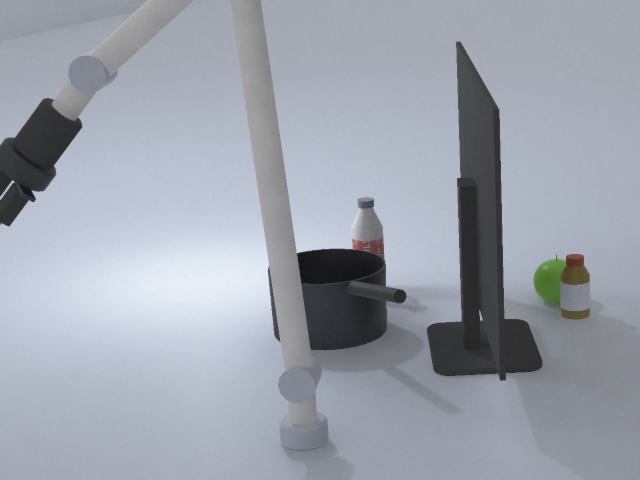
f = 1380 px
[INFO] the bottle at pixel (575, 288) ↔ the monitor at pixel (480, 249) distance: 0.9 feet
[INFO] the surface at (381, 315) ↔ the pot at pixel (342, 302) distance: 0.3 feet
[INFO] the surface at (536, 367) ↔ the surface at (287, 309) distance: 1.6 feet
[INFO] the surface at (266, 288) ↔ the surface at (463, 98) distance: 1.8 feet
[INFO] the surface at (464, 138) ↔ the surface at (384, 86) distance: 7.5 feet
